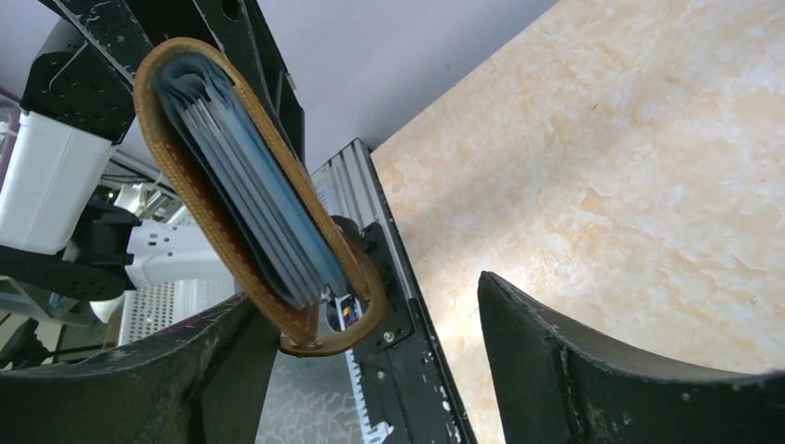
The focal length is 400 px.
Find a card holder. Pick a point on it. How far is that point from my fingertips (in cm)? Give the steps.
Where the fingertips would meet: at (382, 280), depth ≈ 14.9 cm
Card holder: at (211, 166), depth ≈ 9.1 cm
Forward = object depth − fingertip depth = 9.1 − 14.9 = -5.8 cm
Right of the fingertips ≈ -3.8 cm
Down from the fingertips ≈ -3.4 cm
Distance = √(forward² + right² + down²) = √((-5.8)² + (-3.8)² + (-3.4)²) = 7.7 cm
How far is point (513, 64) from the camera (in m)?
0.614
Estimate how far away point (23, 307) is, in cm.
283.9
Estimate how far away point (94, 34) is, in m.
0.142
